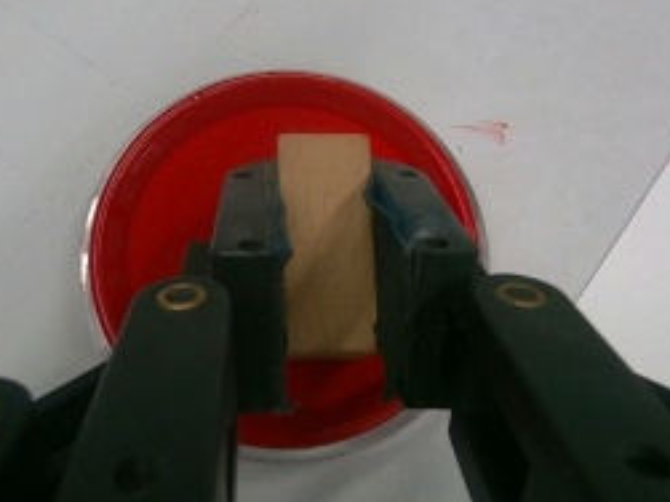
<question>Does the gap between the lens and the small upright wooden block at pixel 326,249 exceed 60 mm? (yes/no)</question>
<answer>Yes</answer>
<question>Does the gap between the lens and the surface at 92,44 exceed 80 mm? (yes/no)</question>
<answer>Yes</answer>
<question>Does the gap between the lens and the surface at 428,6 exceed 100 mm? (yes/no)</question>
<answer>Yes</answer>
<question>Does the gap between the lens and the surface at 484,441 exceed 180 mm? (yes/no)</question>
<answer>No</answer>
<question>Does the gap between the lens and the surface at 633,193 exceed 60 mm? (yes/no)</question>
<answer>Yes</answer>
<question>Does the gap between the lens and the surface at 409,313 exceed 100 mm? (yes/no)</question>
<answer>No</answer>
